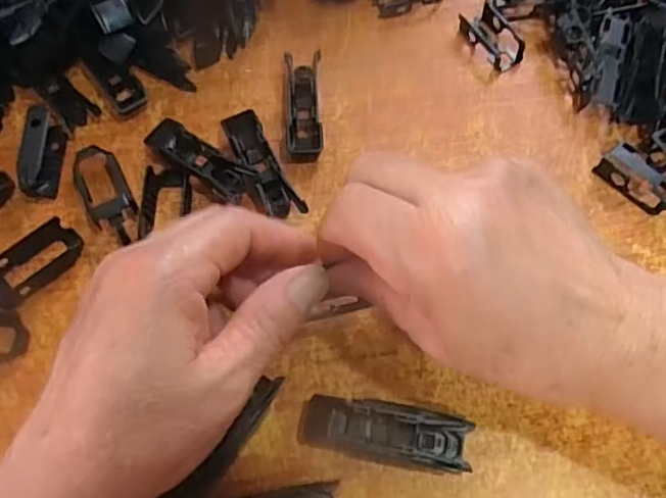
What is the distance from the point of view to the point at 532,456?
25.9 cm

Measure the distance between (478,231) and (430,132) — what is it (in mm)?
146

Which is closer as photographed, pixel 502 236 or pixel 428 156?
pixel 502 236

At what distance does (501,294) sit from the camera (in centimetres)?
19.7

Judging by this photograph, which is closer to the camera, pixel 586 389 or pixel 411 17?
pixel 586 389

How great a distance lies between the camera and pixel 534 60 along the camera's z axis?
34.9cm

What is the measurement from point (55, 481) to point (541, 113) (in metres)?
0.284

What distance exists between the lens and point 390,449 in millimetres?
251

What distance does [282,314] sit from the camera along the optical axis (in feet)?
0.776

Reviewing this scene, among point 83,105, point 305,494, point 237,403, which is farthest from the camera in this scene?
point 83,105

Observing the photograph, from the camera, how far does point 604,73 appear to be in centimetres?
32.8

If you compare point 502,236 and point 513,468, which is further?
point 513,468

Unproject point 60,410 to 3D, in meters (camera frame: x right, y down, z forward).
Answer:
(-0.089, 0.053, 0.203)

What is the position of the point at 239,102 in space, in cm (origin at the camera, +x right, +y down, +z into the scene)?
(-5.2, -8.2, 34.7)

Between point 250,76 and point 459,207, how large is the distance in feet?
0.646

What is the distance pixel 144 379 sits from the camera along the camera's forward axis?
20.1 cm

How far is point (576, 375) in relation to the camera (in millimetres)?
204

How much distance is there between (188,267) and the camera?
0.718 ft

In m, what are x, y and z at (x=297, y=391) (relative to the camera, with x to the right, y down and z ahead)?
(-0.016, 0.063, 0.275)

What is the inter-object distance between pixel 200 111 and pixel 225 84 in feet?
0.075

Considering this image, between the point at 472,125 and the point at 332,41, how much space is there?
98 millimetres

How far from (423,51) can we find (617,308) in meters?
0.205

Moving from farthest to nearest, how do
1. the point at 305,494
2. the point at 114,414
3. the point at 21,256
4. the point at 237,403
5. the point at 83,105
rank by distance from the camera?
the point at 83,105
the point at 21,256
the point at 305,494
the point at 237,403
the point at 114,414
